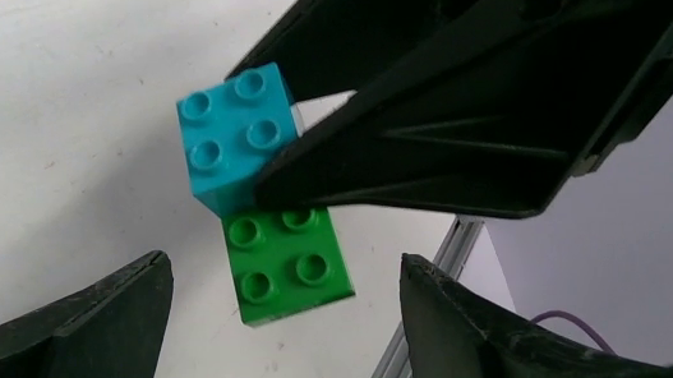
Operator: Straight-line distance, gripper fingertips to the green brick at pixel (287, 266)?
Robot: 1.4cm
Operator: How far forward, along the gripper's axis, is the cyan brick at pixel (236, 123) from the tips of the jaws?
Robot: 2.3cm
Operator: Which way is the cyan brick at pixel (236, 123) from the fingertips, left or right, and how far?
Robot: left: 1.3cm
